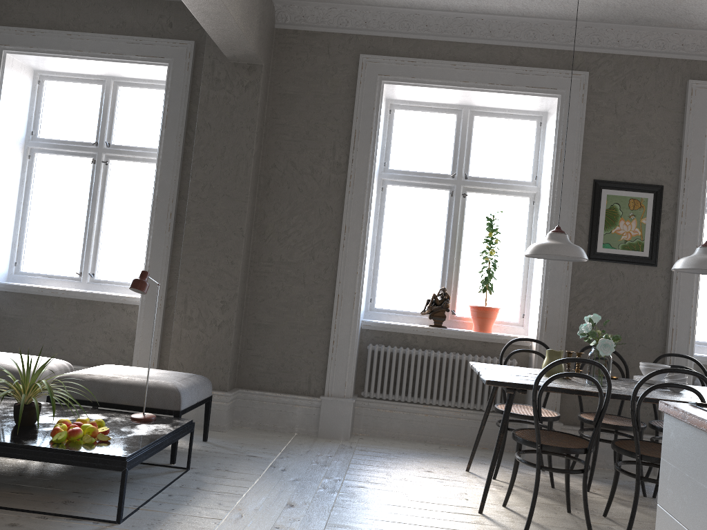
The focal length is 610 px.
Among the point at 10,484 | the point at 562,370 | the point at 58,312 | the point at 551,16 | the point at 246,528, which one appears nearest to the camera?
the point at 246,528

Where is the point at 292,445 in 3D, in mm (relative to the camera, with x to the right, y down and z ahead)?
(-619, 1277, 4324)

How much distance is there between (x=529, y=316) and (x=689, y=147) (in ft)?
5.77

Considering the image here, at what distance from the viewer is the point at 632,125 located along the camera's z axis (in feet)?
15.3

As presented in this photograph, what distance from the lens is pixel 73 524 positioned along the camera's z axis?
2.67 m

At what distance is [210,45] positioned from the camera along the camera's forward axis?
4.67 meters

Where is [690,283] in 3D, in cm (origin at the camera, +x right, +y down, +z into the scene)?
(231, 14, 455)

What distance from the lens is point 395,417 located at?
484 cm

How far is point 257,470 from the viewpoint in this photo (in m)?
3.68

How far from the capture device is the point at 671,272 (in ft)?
15.1

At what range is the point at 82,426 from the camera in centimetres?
299

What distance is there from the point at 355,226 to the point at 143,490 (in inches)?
93.4

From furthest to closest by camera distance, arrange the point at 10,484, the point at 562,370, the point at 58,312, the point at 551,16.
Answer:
1. the point at 58,312
2. the point at 551,16
3. the point at 562,370
4. the point at 10,484

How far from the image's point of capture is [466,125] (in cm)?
511

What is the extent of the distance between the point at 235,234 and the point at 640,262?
120 inches

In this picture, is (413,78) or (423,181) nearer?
(413,78)

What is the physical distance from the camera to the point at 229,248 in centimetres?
458

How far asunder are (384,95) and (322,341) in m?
2.04

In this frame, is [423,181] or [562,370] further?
[423,181]

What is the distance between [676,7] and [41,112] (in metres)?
5.16

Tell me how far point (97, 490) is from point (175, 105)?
117 inches

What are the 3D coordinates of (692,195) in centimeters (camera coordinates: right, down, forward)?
(234, -52, 459)

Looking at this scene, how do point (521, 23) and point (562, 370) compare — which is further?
point (521, 23)
